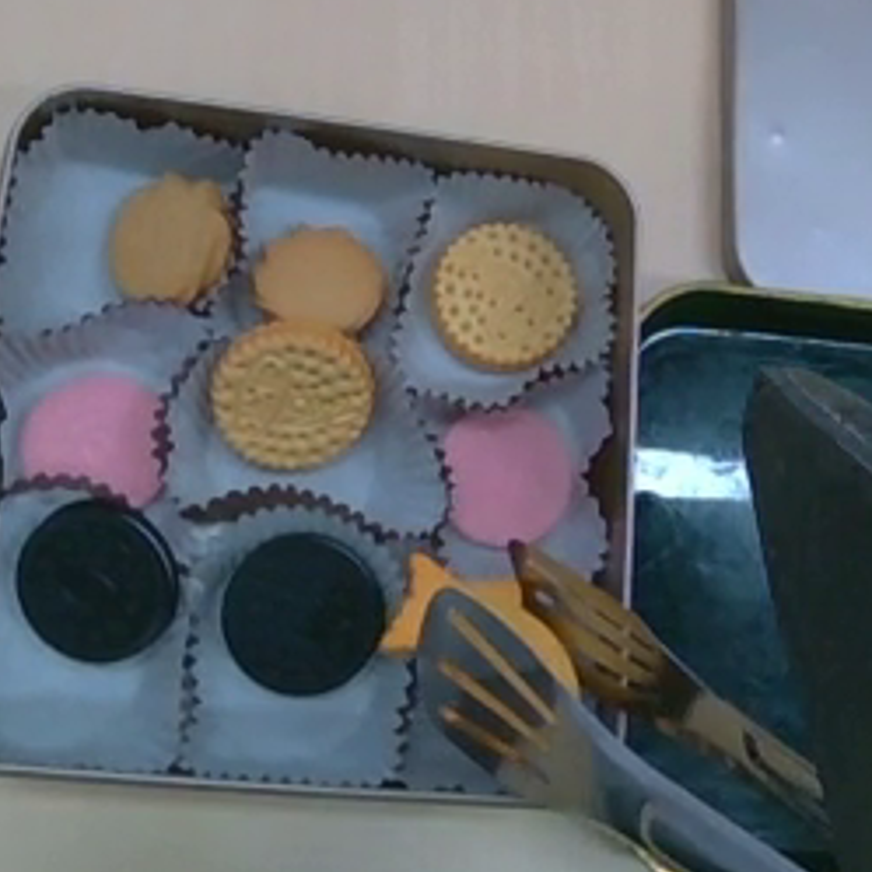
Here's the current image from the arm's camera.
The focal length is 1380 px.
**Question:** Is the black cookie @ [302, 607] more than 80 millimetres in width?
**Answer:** No.

